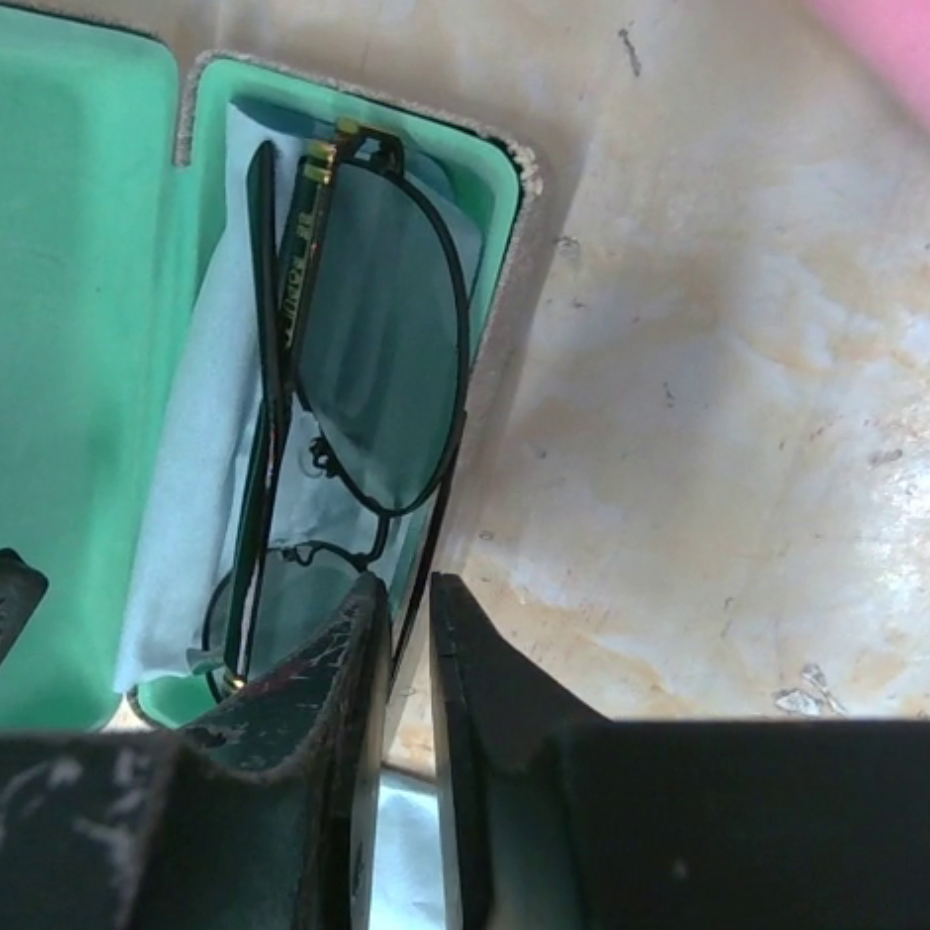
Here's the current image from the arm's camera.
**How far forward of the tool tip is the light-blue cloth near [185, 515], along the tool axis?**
approximately 1.5 cm

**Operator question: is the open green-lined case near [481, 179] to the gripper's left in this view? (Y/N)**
N

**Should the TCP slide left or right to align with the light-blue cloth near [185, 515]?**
left

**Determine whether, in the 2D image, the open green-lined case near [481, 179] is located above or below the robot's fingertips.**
above

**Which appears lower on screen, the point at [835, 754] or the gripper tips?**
the point at [835, 754]

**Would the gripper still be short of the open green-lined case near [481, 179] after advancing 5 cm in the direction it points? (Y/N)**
N

